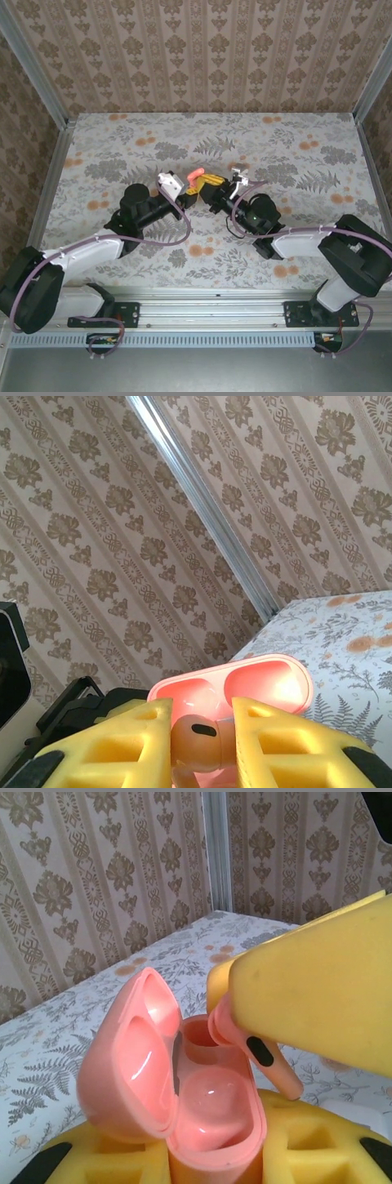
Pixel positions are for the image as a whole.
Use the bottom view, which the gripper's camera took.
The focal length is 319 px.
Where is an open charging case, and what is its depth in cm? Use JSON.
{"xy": [198, 1118], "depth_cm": 7.0}
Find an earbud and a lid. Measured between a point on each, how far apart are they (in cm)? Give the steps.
Earbud: at (262, 1053), depth ~ 6.9 cm
Lid: at (129, 1070), depth ~ 6.4 cm
Gap in the image plane ~ 2.8 cm
Depth gap = 6.9 - 6.4 = 0.5 cm
Distance = sqrt(gap in the image plane**2 + depth gap**2) = sqrt(2.8**2 + 0.5**2) = 2.8 cm
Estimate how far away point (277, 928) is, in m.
0.704
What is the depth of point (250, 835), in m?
0.735
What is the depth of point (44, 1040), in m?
0.453
